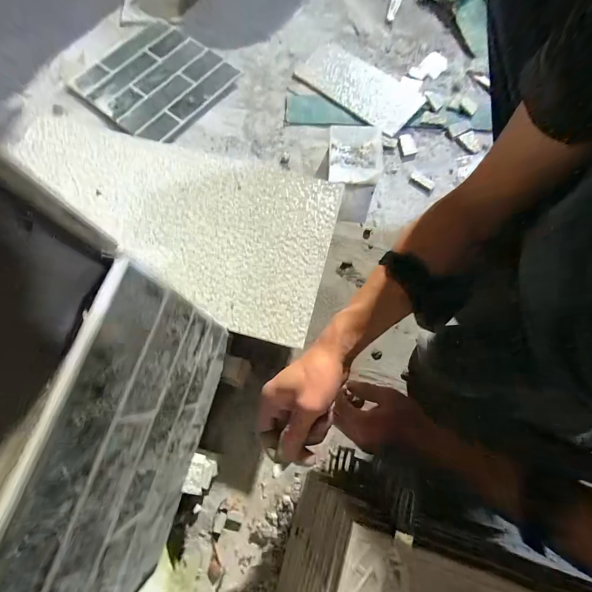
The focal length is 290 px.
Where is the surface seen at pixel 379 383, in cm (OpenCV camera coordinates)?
(14.8, 15.6, 51.2)

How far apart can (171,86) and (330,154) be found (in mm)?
418

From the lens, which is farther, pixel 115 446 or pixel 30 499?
pixel 115 446

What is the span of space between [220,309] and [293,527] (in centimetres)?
33.9

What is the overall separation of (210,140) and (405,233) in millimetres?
465

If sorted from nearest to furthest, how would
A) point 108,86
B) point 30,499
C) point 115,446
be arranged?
point 30,499
point 115,446
point 108,86

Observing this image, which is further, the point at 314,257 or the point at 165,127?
the point at 165,127

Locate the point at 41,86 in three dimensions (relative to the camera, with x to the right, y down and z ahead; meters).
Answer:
(-0.612, -0.503, 0.695)

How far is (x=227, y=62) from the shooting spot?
0.693m

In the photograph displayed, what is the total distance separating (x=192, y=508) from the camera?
17.37 inches

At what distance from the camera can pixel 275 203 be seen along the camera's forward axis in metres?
0.493

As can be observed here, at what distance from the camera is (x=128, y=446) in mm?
227

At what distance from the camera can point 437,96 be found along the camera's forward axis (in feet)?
2.246

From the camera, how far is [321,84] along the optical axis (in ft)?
2.257

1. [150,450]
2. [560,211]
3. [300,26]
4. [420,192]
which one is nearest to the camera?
[150,450]

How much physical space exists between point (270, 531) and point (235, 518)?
0.057 m

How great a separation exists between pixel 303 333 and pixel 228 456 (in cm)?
24.6

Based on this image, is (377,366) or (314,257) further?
(377,366)

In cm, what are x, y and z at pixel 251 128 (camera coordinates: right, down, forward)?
(-10.2, -38.3, 66.0)

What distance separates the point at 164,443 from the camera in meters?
0.292

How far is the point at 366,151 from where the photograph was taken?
2.046ft

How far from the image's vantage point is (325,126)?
0.662 meters

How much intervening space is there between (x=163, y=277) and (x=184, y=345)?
20.2cm
